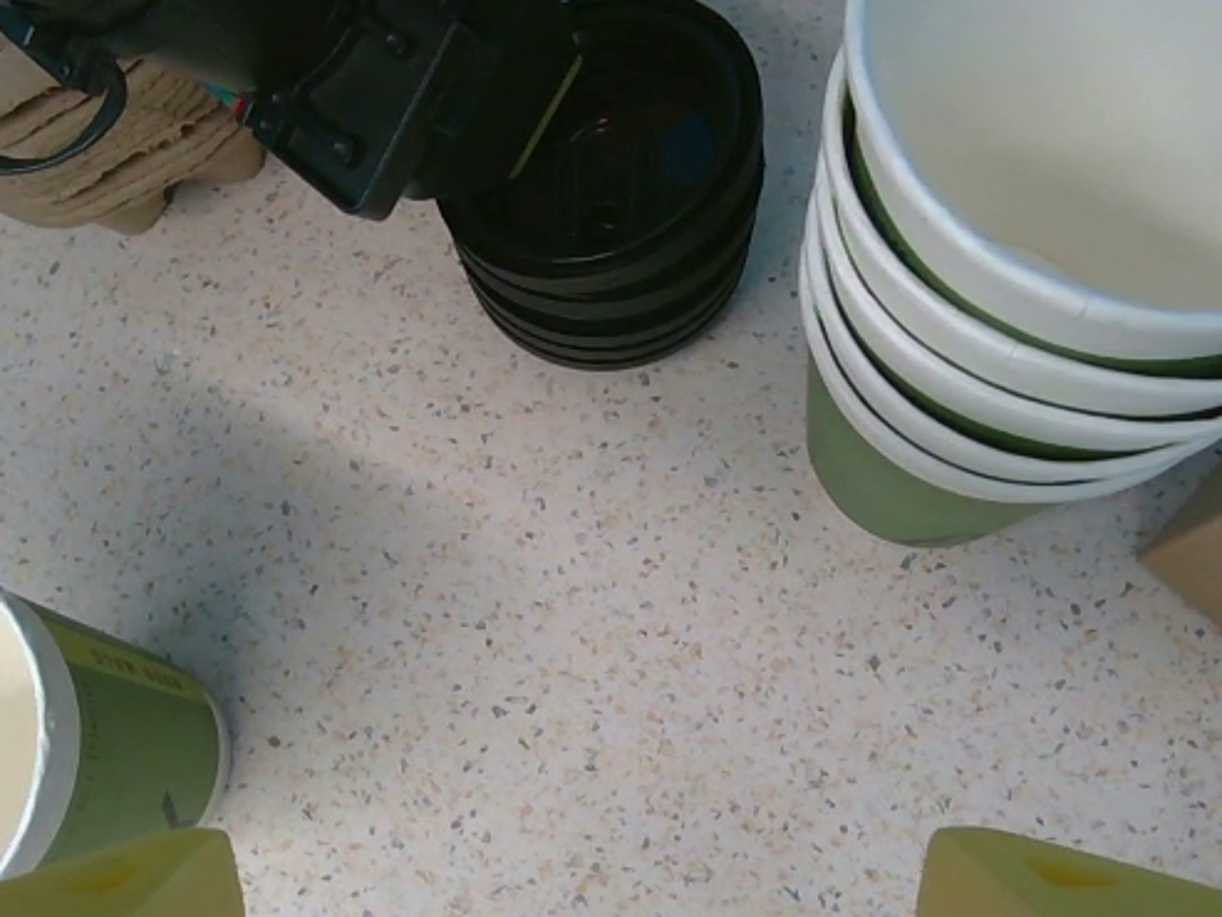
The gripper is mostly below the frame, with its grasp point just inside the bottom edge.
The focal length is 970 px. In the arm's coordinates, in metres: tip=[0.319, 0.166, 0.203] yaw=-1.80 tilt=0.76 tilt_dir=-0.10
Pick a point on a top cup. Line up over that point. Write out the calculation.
Top cup: at (1064, 65)
Going straight down, the gripper lands at: (657, 828)
Offset right in the picture: about 0.073 m
Offset up in the picture: about 0.116 m
Picture right, in the arm's axes = (cos(yaw), sin(yaw)) = (cos(-1.80), sin(-1.80)) = (-0.227, -0.974)
Picture up, in the arm's axes = (-sin(yaw), cos(yaw)) = (0.974, -0.227)
Move = offset right * picture right + offset up * picture up = 0.073 * (-0.227, -0.974) + 0.116 * (0.974, -0.227) = (0.096, -0.097) m
Goal = tip + move = (0.319, 0.166) + (0.096, -0.097) = (0.415, 0.069) m
Distance to move = sqrt(0.096^2 + (-0.097)^2) = 0.136 m
Lined up before the move (within 0.02 m)? 0.136 >= 0.02, so no
